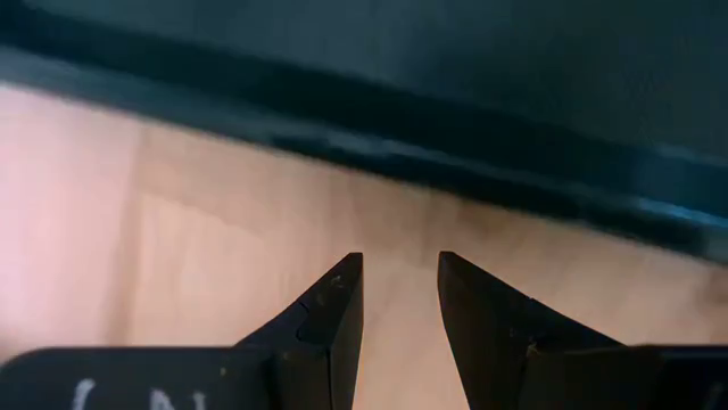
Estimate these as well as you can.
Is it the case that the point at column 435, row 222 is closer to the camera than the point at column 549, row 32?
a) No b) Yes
a)
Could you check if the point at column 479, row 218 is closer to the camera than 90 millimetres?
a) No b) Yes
a)
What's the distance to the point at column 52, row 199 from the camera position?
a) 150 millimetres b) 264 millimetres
a)
